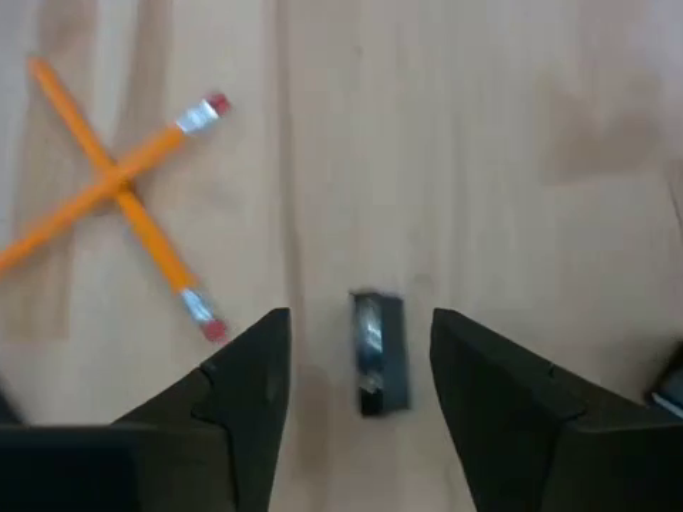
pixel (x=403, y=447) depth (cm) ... 13
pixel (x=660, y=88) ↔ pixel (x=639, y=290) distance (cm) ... 6
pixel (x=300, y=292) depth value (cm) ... 15
